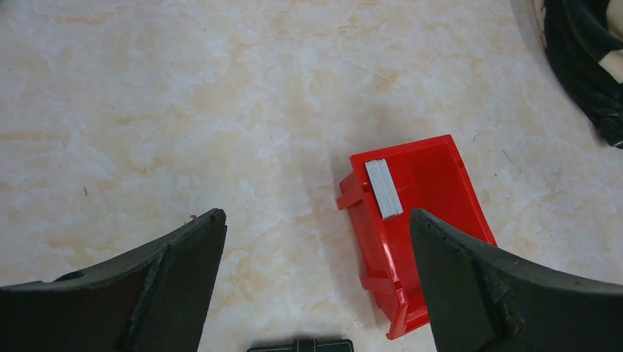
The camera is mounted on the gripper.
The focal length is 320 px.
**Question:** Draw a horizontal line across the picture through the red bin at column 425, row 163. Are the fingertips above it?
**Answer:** no

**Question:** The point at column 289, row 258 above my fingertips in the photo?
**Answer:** no

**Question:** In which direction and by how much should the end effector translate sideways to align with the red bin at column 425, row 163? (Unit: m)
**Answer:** 0.123 m to the right

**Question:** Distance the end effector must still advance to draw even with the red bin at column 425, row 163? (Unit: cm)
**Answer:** 16.3 cm

